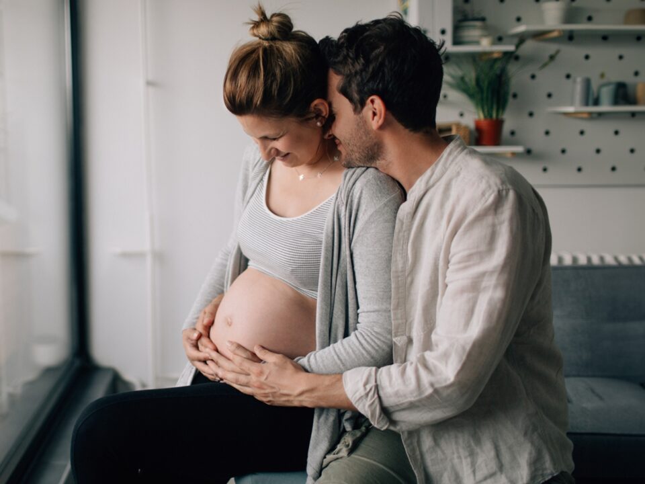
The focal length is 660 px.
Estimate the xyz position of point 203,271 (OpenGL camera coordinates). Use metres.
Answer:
(-0.50, -0.13, -2.76)

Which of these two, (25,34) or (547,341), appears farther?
(25,34)

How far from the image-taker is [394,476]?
116 centimetres

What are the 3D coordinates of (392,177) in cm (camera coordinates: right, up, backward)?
(14, 12, -127)

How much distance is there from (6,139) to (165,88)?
3.05 ft

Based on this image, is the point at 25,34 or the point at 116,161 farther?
the point at 116,161

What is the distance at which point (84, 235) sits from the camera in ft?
8.93

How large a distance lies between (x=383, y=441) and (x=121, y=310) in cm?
183

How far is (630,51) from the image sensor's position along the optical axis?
2.66 metres

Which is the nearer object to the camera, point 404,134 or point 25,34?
point 404,134

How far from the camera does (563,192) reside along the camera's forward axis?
2.74 meters

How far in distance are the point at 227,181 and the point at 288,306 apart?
1.43 metres

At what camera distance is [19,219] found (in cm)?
191

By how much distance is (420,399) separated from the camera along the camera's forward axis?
1075 millimetres

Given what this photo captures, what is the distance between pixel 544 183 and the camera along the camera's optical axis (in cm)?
271

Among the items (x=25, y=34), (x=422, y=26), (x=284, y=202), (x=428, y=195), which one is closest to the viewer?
(x=428, y=195)

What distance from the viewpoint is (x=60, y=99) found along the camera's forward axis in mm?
2547

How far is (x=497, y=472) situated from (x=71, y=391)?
6.22 ft

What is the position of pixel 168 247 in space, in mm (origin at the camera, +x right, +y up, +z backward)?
(-644, -24, -2740)

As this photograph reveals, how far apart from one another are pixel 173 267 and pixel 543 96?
66.0 inches

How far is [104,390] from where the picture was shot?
8.39ft

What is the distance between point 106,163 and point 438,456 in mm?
2004

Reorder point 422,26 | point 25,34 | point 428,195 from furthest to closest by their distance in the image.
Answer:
point 422,26, point 25,34, point 428,195
